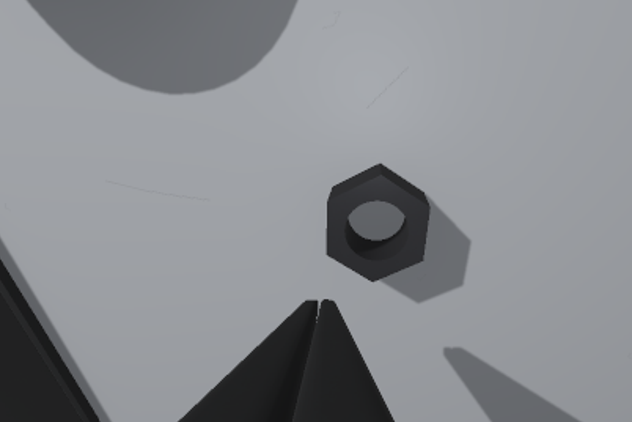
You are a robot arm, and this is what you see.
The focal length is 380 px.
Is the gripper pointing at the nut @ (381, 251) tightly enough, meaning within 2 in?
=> yes
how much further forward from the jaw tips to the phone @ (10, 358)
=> about 49 mm
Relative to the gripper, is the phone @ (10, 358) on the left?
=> yes
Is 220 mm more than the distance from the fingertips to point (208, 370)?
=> yes
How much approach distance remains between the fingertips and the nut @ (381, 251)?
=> about 40 mm
